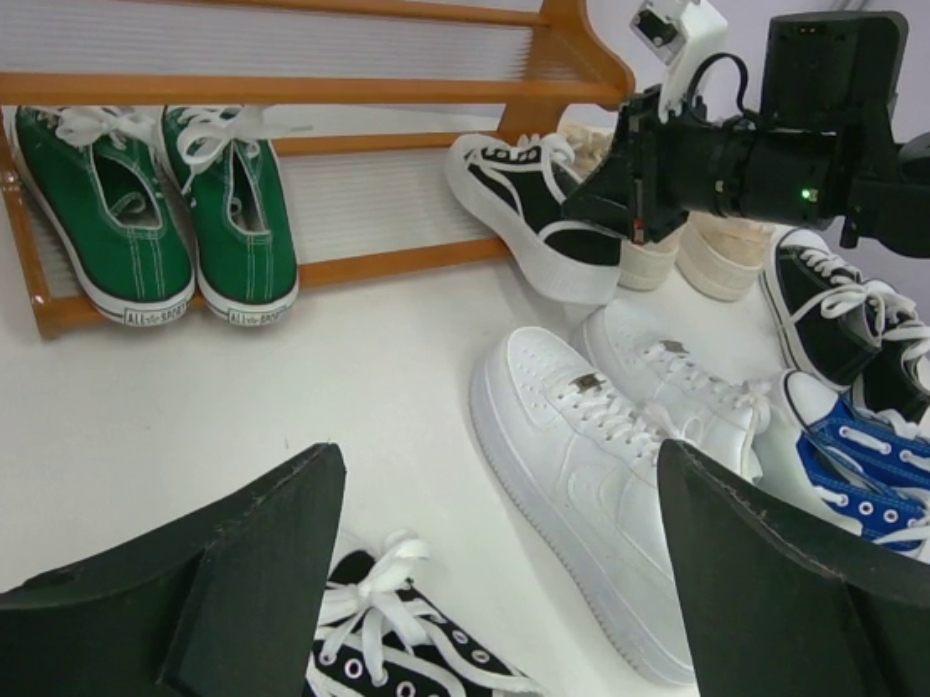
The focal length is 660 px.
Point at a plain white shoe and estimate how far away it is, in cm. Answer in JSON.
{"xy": [629, 340], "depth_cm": 52.9}
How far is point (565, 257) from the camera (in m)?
0.540
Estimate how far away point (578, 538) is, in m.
0.429
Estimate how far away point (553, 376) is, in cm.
47.6
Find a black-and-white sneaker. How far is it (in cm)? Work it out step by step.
Location: (513, 188)
Endpoints: (506, 243), (579, 181)
Apparent size = sqrt((579 - 506)**2 + (243 - 181)**2) = 96 px
Actual size ~ 8.3 cm
Distance = focal length * actual size / apparent size = 660 * 8.3 / 96 = 57.1 cm
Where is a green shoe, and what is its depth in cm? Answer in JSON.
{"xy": [86, 160], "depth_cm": 42.3}
